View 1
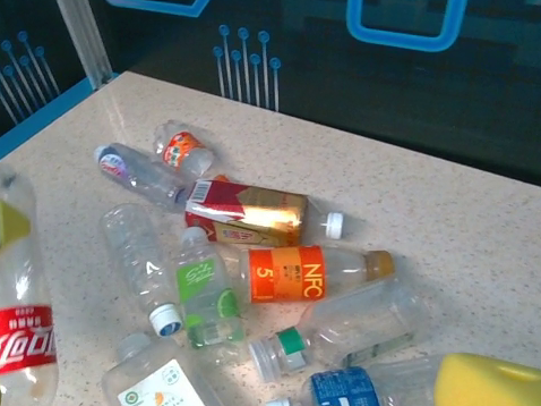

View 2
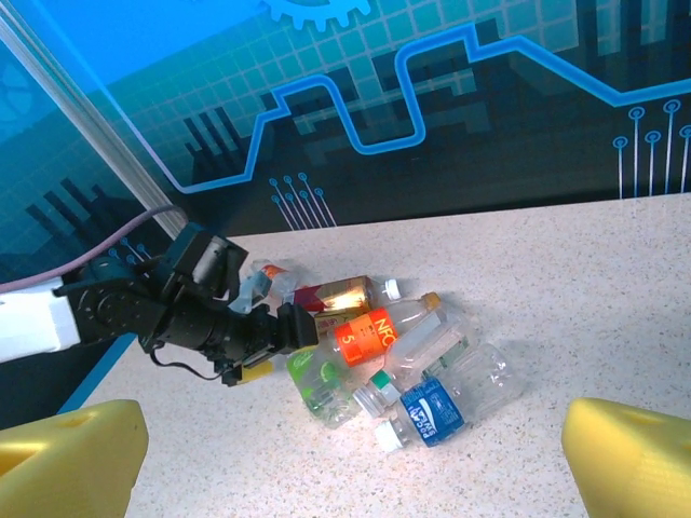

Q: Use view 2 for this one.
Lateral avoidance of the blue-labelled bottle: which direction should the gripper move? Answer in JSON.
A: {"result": "left"}
